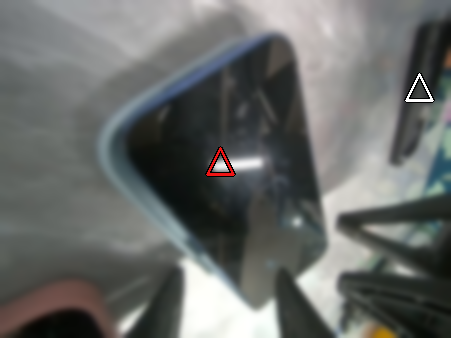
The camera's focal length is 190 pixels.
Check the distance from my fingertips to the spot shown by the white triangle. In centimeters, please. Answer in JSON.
{"value_cm": 28.7}
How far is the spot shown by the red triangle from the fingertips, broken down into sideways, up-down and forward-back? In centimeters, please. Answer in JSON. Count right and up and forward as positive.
{"right_cm": -0.4, "up_cm": 5.2, "forward_cm": 2.0}
